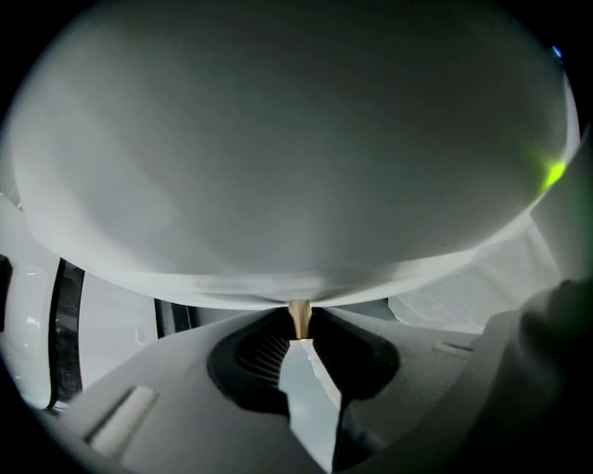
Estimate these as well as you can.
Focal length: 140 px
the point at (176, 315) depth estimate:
18.9 inches
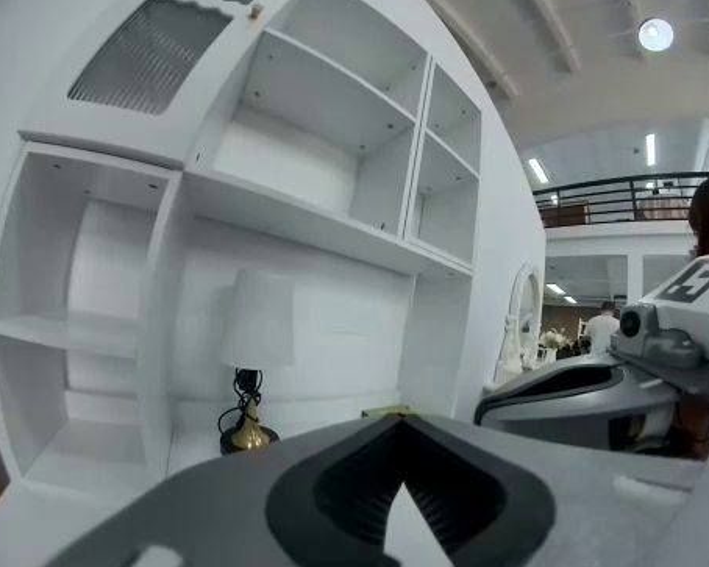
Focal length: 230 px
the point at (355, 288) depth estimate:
28.4 inches
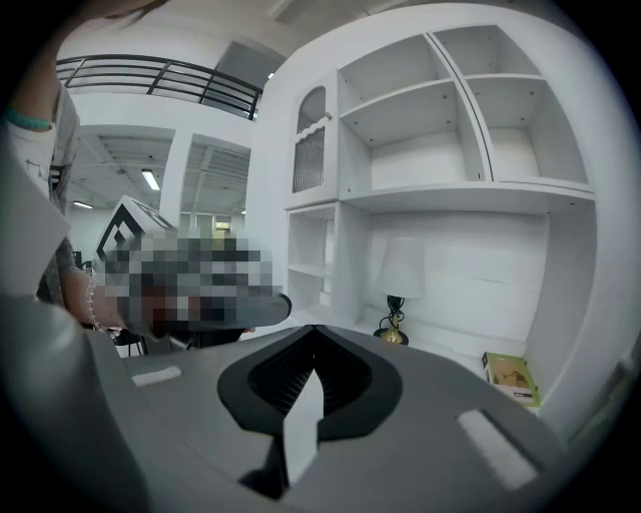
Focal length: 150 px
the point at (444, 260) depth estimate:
17.6 inches
